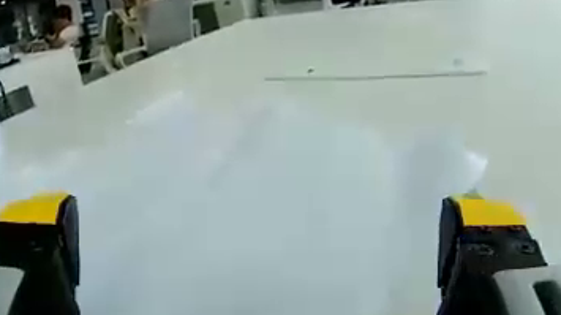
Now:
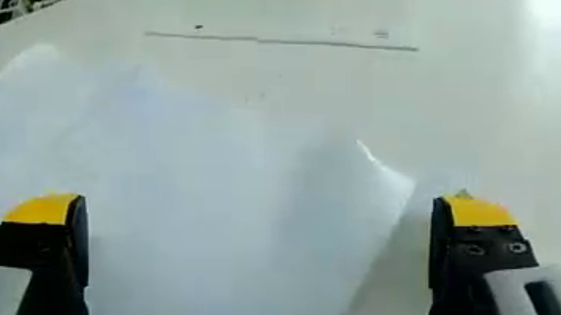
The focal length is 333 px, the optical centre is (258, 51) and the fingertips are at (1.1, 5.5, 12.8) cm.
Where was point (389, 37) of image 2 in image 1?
[463, 64]
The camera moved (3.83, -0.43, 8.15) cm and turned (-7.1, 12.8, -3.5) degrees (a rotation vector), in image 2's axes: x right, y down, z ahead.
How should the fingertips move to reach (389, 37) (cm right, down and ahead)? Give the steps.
Same point in image 1: (463, 64)
Lens distortion: too large to triangulate
Depth by eye ≈ 30.9 cm
Right of the camera ≈ 12.9 cm
Down from the camera ≈ -1.4 cm
Offset = (right, down, depth) − fingertips = (12.9, -1.4, 30.9) − (1.1, 5.5, 12.8) = (11.8, -6.9, 18.1) cm
Between the fingers? no
